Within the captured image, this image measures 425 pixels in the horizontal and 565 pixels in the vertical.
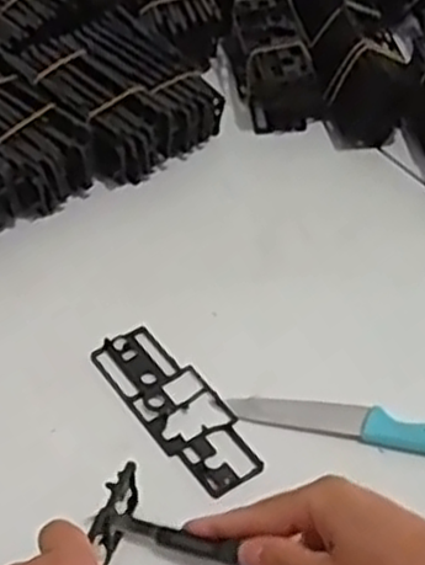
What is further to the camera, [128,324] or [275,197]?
[275,197]

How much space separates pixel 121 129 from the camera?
60.9 cm

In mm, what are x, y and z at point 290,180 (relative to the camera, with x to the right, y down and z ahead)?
(53, -70, 637)

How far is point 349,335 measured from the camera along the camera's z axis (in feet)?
1.76

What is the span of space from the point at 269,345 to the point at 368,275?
91 mm

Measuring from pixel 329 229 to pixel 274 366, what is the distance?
12.1 centimetres

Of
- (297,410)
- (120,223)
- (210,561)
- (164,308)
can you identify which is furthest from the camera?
(120,223)

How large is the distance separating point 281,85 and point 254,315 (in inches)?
7.49

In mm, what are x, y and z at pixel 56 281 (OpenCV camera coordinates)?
(-100, -1, 570)

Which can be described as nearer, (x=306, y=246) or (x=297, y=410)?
(x=297, y=410)

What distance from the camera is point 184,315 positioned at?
54.8 centimetres

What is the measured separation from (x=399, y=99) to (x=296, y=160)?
81mm

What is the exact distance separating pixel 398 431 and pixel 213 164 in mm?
257

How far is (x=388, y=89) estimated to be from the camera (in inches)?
25.31

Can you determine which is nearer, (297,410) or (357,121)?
(297,410)

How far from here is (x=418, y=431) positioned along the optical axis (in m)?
0.49

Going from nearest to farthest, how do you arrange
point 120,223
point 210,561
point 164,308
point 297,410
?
point 210,561 < point 297,410 < point 164,308 < point 120,223

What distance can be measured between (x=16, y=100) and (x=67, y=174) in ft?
0.23

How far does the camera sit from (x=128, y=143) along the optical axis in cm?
61.1

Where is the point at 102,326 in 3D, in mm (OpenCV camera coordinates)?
(-67, 27, 541)

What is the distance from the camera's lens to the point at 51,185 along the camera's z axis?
0.59m

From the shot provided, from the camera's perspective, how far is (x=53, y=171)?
59.2cm

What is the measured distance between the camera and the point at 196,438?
0.48 m
